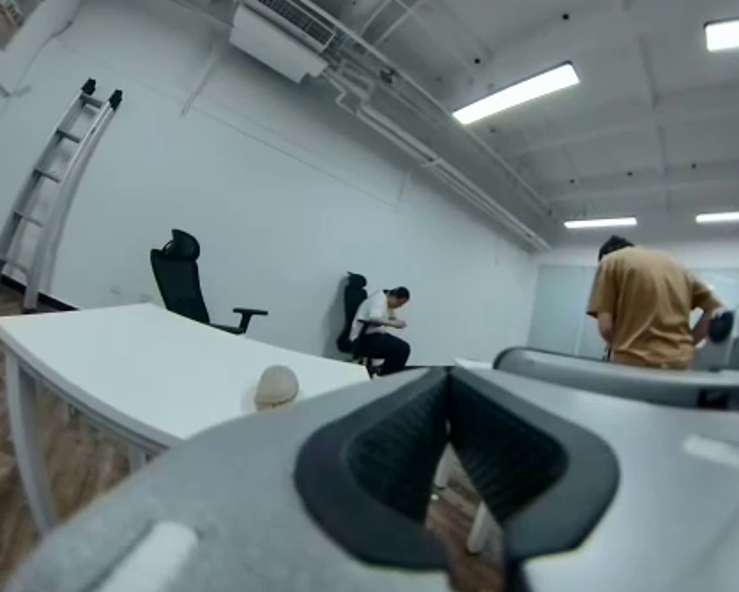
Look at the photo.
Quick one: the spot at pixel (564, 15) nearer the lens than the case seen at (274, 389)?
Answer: No.
